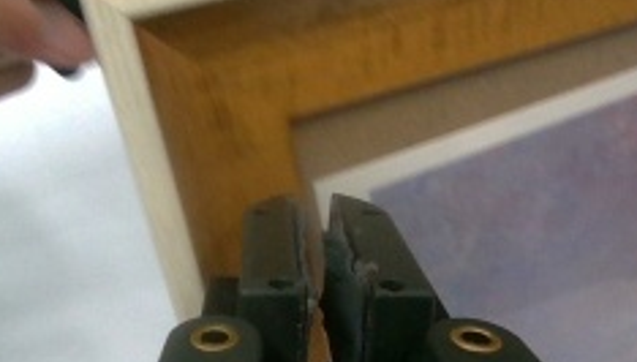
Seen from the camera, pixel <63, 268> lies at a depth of 280 millimeters.
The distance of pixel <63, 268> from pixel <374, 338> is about 246 millimeters.
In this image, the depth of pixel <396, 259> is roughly 84 millimeters.
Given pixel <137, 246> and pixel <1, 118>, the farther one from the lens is pixel <1, 118>.
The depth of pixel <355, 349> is 78 millimeters.
